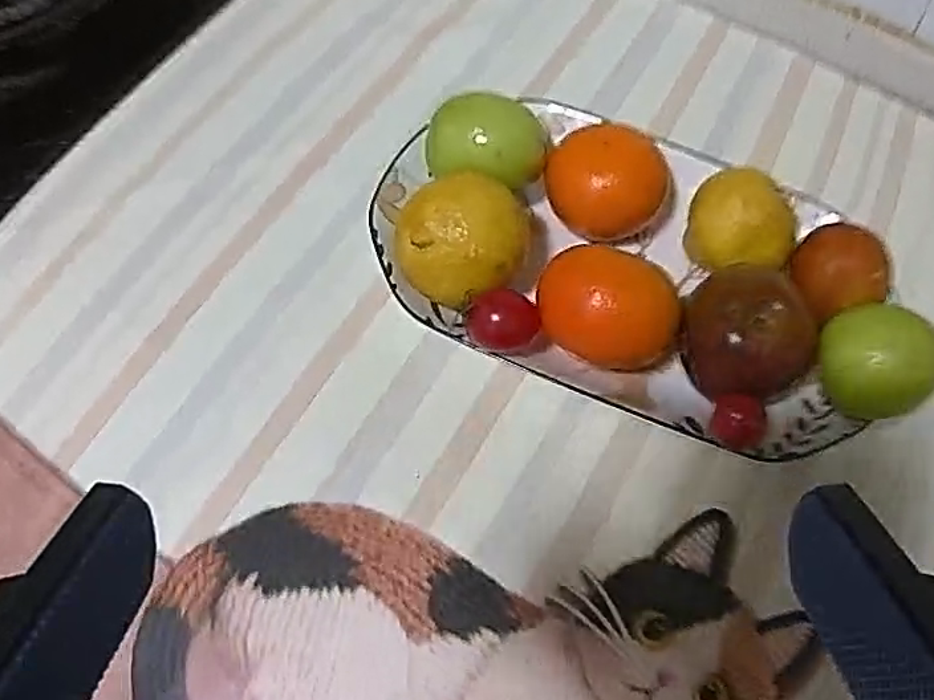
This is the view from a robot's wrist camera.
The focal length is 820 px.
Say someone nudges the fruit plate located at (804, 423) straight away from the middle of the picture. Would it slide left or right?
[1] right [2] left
1
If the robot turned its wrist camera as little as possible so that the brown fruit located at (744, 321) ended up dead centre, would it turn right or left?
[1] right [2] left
1
